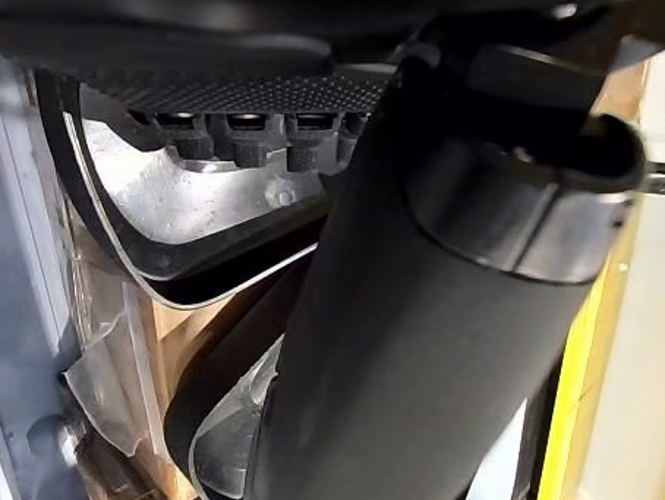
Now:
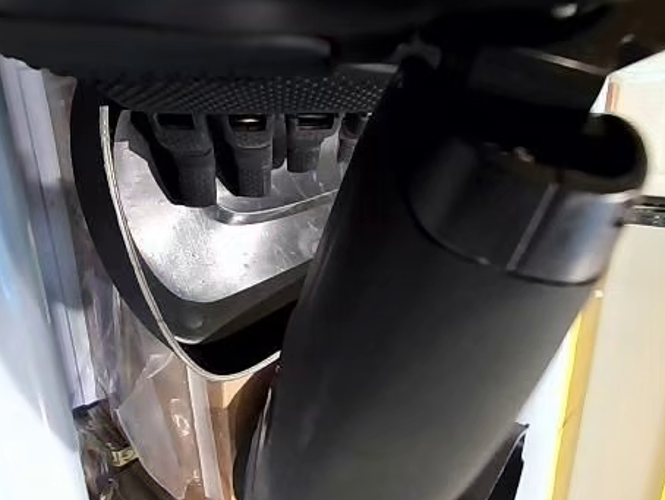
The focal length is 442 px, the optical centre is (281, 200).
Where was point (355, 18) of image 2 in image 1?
on the gripper
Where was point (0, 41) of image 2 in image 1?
on the gripper
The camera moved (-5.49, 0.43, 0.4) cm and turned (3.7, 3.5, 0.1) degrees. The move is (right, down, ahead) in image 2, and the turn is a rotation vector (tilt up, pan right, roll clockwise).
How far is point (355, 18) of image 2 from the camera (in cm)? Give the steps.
Match in image 1: it moves with the camera, so can't triangulate
Depth ≈ 5.5 cm
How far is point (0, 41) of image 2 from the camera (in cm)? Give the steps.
Match in image 1: it moves with the camera, so can't triangulate
Depth ≈ 6.5 cm
